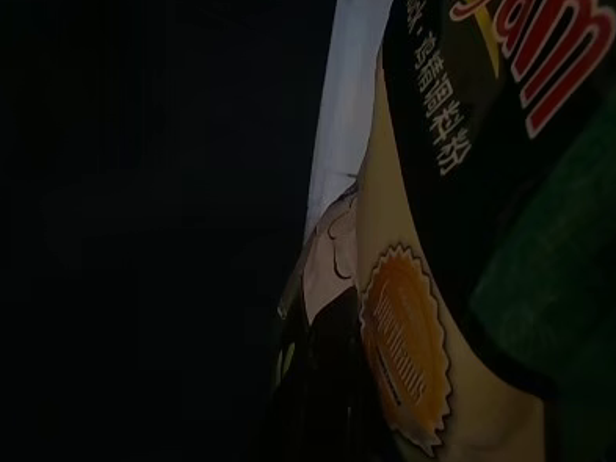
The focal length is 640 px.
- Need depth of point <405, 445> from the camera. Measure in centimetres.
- Looks like 7.6 centimetres.
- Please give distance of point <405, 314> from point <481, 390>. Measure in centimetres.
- About 1.3 centimetres, straight-line.
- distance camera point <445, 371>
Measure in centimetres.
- Close to 7.1 centimetres.
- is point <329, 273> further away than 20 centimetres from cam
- no
